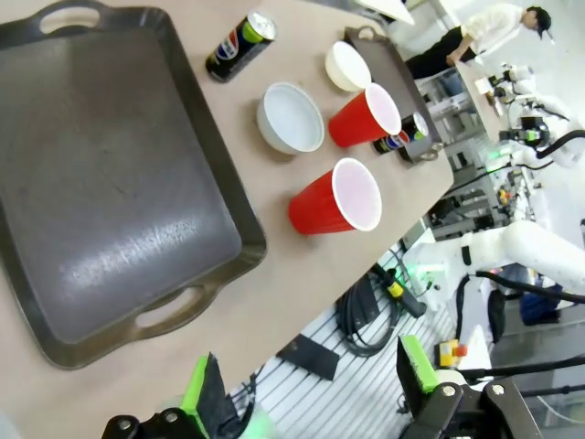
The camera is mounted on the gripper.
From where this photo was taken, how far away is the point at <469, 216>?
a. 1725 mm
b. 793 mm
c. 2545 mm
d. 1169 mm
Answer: c
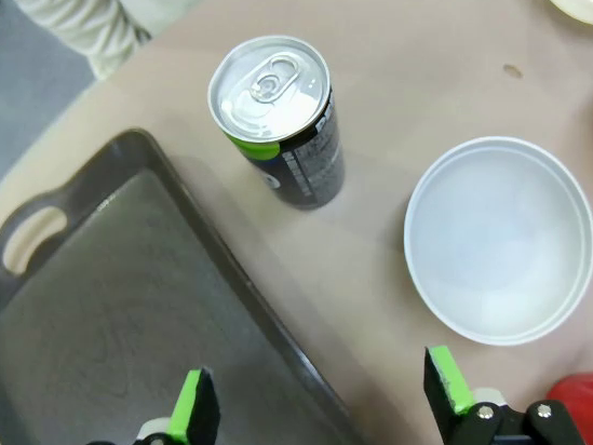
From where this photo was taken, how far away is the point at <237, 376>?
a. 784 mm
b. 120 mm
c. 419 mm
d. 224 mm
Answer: d
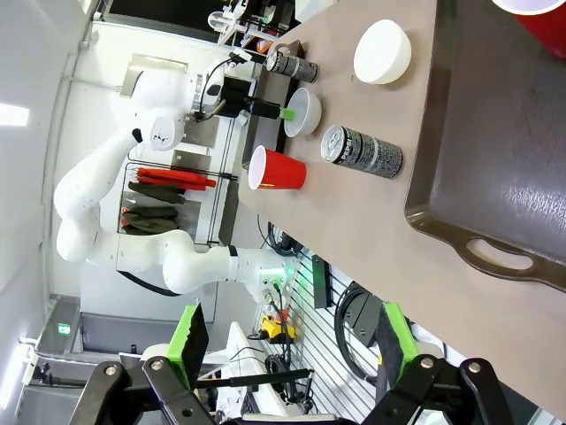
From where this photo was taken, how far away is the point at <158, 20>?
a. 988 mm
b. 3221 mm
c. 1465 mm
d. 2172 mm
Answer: b
